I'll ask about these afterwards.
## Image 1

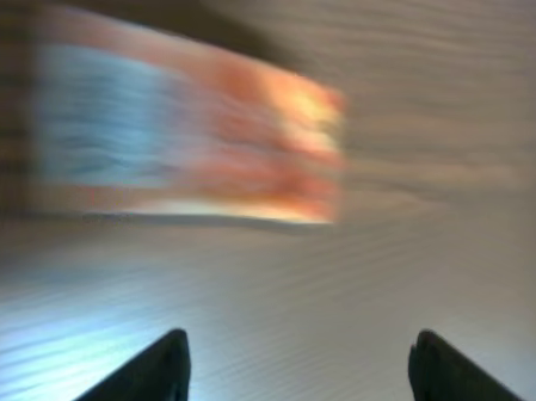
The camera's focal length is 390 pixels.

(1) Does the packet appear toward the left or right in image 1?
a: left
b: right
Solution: a
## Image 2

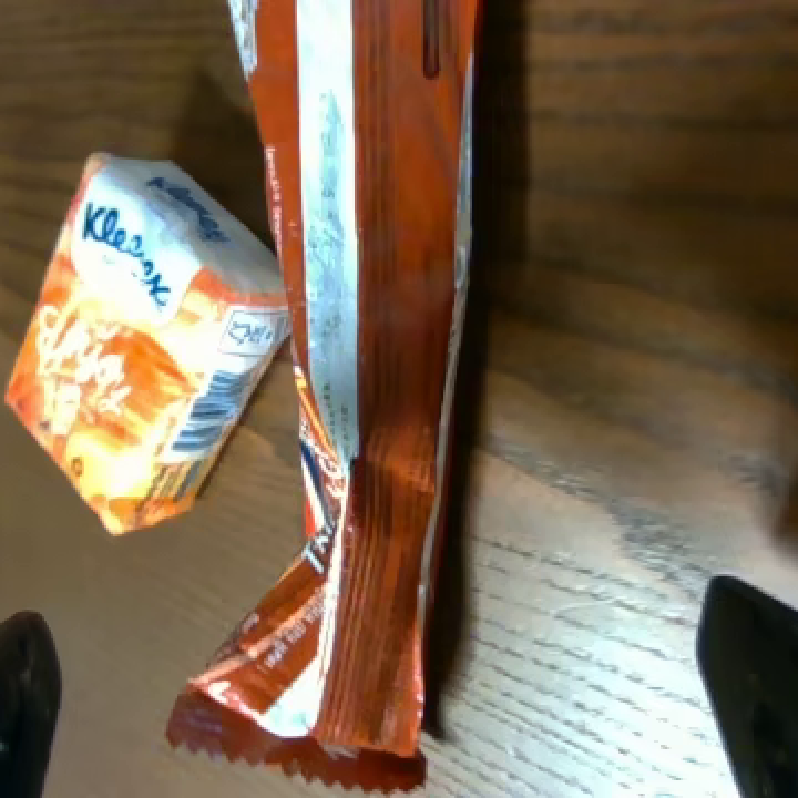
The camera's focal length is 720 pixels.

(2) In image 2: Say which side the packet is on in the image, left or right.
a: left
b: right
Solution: a
